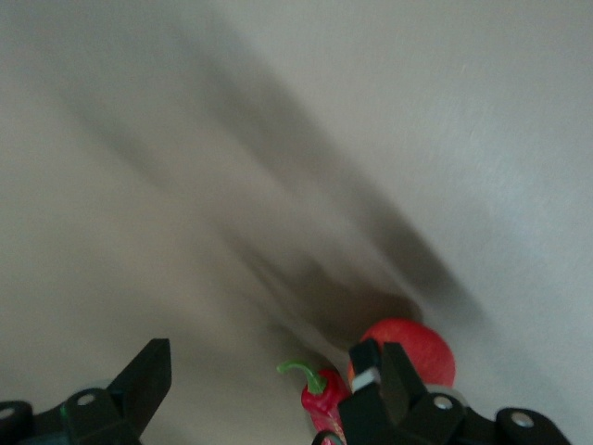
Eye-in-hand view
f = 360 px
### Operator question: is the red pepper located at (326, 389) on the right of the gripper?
yep

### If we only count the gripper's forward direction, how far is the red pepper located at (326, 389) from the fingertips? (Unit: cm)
12.8 centimeters

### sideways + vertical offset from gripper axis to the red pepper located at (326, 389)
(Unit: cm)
right by 3.3 centimeters; down by 8.6 centimeters

